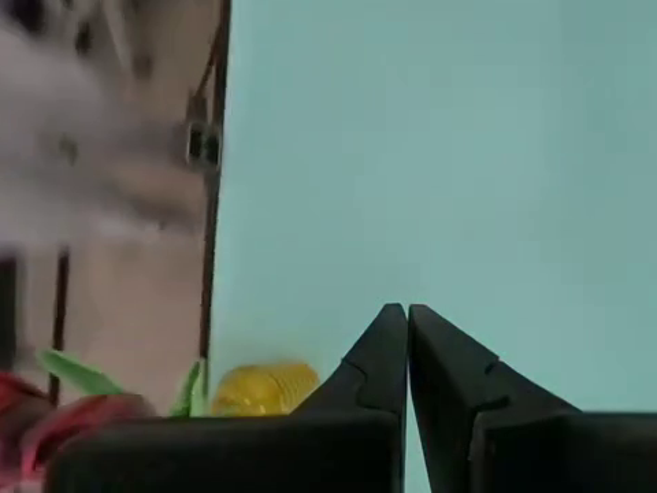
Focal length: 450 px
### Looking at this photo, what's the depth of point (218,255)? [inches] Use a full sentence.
The z-distance from the camera to point (218,255) is 19.7 inches.

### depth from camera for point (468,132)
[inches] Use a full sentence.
From the viewpoint of this photo, point (468,132) is 15.1 inches away.

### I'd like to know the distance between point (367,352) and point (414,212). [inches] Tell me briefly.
Straight-line distance, point (367,352) to point (414,212): 13.2 inches.

